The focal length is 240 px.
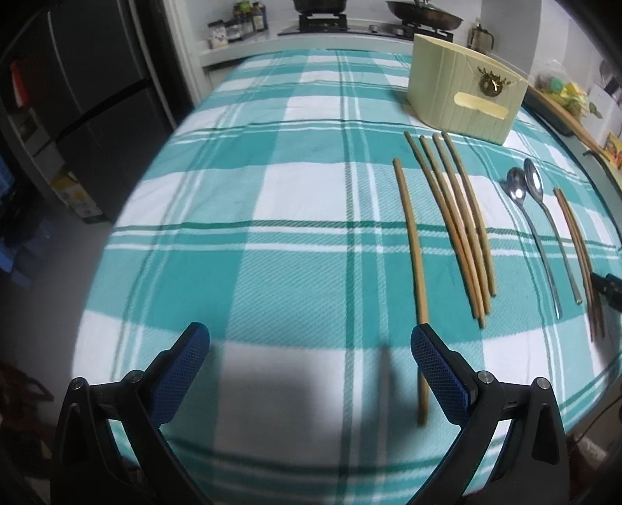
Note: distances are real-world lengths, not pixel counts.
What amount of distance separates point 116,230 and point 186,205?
3.85 inches

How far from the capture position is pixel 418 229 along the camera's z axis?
0.18 m

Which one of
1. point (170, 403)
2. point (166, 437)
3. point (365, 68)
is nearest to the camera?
point (170, 403)

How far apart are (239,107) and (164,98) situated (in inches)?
21.64

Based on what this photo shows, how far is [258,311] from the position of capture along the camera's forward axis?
0.15 metres

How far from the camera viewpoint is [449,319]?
0.461 ft

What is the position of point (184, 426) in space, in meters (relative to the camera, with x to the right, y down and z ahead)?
(-0.081, 0.109, 0.112)

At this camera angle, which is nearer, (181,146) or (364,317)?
(364,317)

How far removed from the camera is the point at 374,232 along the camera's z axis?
0.592ft

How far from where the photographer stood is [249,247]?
180 mm

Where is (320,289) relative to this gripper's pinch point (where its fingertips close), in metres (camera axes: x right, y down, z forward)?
(0.008, -0.013, 0.029)

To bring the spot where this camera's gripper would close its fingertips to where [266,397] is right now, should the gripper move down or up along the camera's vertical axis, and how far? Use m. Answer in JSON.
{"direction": "down", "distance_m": 0.049}

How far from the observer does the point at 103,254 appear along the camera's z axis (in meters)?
0.19

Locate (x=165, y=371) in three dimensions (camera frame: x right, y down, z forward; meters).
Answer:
(-0.051, 0.041, 0.068)

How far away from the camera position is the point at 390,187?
0.20 meters

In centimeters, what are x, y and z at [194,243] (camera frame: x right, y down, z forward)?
(-9.6, -1.2, 18.6)

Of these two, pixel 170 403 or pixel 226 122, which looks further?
pixel 226 122

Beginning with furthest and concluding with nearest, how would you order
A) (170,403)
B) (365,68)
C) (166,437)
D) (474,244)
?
(365,68), (474,244), (166,437), (170,403)

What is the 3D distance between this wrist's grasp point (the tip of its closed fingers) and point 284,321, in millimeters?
25

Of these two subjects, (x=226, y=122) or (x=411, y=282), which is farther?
(x=226, y=122)

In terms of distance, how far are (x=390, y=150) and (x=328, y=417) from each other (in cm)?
25.3

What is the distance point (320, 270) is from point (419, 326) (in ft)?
0.27

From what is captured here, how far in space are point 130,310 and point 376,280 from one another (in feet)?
0.65

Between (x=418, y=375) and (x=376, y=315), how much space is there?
0.05m

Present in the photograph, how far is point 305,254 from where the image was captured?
0.572 feet

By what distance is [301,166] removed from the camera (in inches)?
8.90

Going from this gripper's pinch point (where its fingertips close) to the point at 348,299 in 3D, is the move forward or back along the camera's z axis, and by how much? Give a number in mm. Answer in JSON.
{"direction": "forward", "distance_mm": 24}
